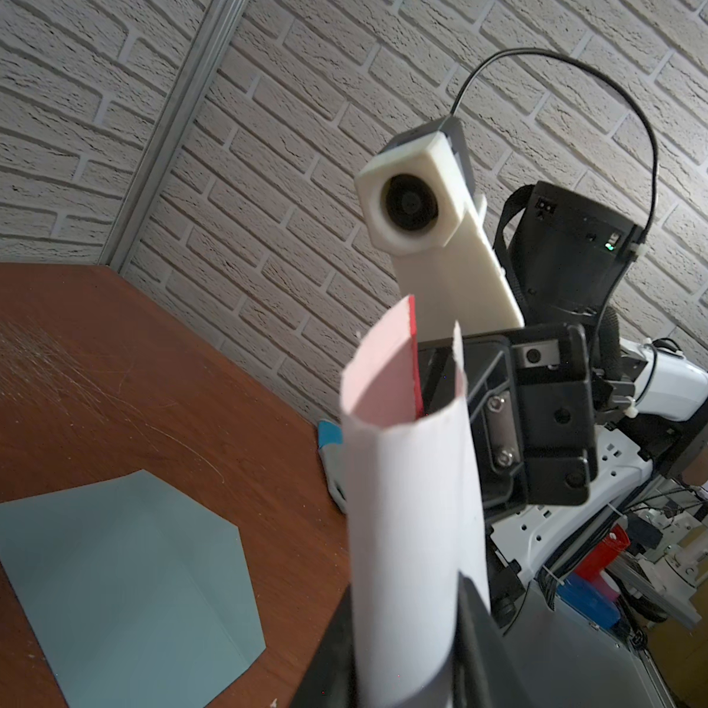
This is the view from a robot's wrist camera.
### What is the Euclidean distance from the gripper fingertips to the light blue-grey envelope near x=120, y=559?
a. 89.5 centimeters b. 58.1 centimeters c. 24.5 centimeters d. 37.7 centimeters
d

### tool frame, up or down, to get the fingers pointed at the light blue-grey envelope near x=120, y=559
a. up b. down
b

